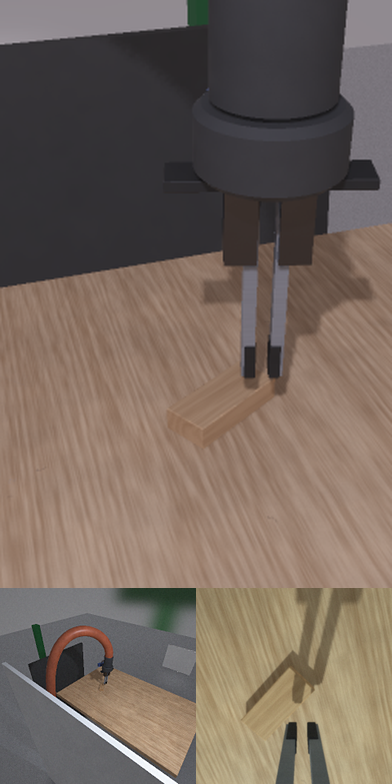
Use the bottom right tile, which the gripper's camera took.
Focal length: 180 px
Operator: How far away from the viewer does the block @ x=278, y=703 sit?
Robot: The z-distance from the camera to the block @ x=278, y=703 is 0.16 m.
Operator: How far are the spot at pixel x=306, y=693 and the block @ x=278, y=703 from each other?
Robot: The straight-line distance between the spot at pixel x=306, y=693 and the block @ x=278, y=703 is 0.03 m.
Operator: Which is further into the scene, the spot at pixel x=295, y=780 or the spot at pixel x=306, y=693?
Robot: Comparing how far the spot at pixel x=295, y=780 and the spot at pixel x=306, y=693 are from the camera, the farther is the spot at pixel x=295, y=780.
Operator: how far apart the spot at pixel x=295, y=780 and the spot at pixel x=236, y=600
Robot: Measured in 3D, the distance from the spot at pixel x=295, y=780 to the spot at pixel x=236, y=600 is 0.19 m.
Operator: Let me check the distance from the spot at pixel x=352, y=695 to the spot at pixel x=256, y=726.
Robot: Taking depth into account, the spot at pixel x=352, y=695 and the spot at pixel x=256, y=726 are 0.09 m apart.
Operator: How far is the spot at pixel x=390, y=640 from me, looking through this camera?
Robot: The camera is separated from the spot at pixel x=390, y=640 by 0.16 m.
